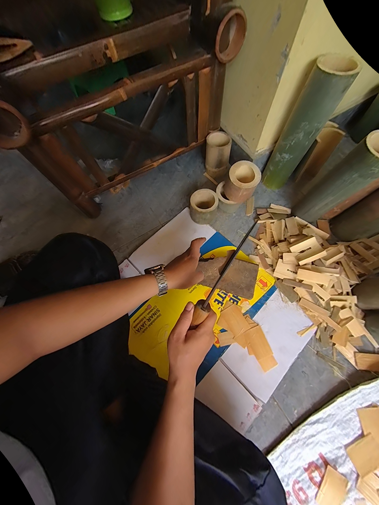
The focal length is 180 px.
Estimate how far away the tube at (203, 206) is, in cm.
59.2
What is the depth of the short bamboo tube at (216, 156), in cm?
64.9
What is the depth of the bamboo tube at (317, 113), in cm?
52.0
